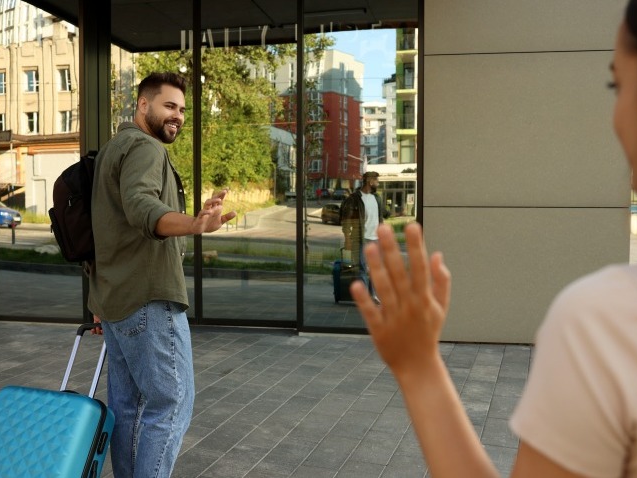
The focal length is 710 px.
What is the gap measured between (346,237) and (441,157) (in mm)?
1476

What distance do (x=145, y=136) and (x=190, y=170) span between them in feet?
18.1

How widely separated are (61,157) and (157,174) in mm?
6197

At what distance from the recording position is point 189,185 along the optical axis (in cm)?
842

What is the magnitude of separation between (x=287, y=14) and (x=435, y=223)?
2.98 meters

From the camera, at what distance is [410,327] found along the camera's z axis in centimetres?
97

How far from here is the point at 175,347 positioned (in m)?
2.92

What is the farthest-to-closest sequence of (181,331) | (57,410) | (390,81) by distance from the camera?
(390,81), (181,331), (57,410)

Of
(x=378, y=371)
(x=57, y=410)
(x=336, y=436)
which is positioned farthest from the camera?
(x=378, y=371)

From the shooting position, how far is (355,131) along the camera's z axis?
773cm

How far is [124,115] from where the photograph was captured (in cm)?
846

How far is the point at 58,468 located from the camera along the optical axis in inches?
94.6

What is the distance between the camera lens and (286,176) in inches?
316

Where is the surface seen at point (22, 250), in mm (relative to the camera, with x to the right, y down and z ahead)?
(-3560, 138, 8646)

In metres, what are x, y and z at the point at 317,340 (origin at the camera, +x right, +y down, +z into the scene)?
(-0.01, 1.06, 7.41)

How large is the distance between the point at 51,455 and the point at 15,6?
7.44 metres

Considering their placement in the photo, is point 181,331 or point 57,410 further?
point 181,331

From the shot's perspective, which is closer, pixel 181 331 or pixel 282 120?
pixel 181 331

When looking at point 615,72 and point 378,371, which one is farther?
point 378,371

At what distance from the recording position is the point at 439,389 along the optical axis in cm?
101

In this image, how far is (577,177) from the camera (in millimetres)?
6735

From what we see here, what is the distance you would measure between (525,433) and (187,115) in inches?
311

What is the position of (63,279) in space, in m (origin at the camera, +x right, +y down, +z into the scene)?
(-3.10, 0.49, 8.73)
